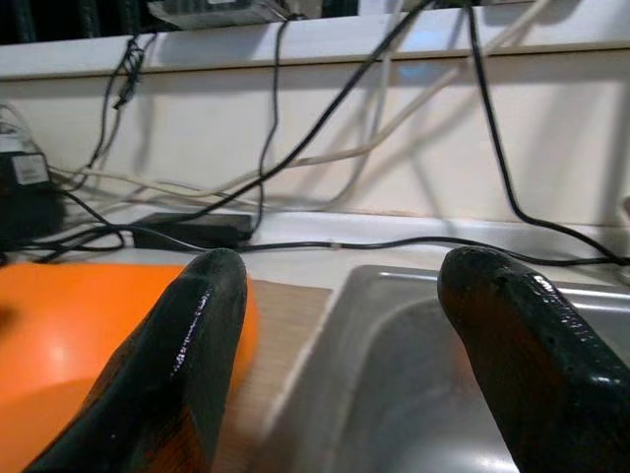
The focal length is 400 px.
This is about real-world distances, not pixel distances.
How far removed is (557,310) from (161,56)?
1.624 ft

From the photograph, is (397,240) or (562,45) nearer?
(562,45)

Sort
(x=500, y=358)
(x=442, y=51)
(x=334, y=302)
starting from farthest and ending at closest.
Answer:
(x=442, y=51) > (x=334, y=302) > (x=500, y=358)

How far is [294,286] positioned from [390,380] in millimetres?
114

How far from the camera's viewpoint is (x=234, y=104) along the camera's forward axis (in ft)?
1.51

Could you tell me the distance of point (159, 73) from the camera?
48.3 cm

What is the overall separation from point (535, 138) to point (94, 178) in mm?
537

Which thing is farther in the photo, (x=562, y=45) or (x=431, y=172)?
(x=431, y=172)

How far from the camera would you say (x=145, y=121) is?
0.50m

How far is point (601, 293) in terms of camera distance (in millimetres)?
332

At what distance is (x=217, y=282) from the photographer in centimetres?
7.8

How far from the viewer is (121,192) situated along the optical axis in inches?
20.83

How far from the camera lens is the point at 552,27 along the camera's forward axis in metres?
0.34

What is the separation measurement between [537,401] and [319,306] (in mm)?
261

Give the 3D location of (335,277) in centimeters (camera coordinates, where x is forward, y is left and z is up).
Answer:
(38.1, -2.2, -4.5)

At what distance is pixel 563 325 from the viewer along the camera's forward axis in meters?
0.06

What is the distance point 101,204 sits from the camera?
53.4cm

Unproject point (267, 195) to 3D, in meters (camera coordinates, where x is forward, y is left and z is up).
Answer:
(0.489, 0.055, 0.043)

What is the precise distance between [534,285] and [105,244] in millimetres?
482

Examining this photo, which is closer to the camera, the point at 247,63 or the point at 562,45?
the point at 562,45

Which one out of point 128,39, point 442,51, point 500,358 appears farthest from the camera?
point 128,39

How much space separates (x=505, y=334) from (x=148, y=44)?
19.83 inches

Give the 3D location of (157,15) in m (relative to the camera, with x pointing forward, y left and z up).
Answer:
(0.422, 0.164, 0.229)
